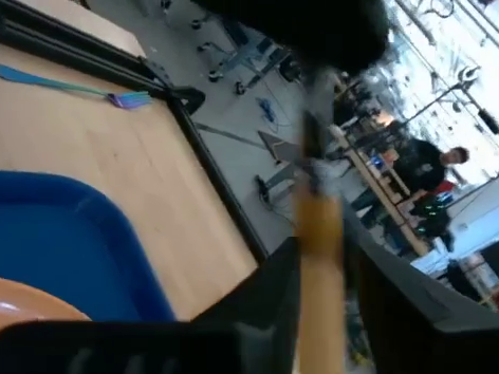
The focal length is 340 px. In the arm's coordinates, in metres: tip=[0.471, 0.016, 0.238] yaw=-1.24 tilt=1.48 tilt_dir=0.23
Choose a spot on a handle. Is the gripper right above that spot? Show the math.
Handle: at (11, 74)
Going straight down, the gripper lands: below the picture
Error right in the picture ≈ -0.214 m
Error up in the picture ≈ 0.285 m
Picture right, in the arm's axes = (cos(yaw), sin(yaw)) = (cos(-1.24), sin(-1.24)) = (0.325, -0.946)
Picture up, in the arm's axes = (-sin(yaw), cos(yaw)) = (0.946, 0.325)
Move = error right * picture right + error up * picture up = -0.214 * (0.325, -0.946) + 0.285 * (0.946, 0.325) = (0.200, 0.295) m
Target = tip + move = (0.471, 0.016) + (0.200, 0.295) = (0.671, 0.311) m
Distance to move = sqrt(0.200^2 + 0.295^2) = 0.356 m
Lined up (within 0.02 m)? 0.356 >= 0.02, so no
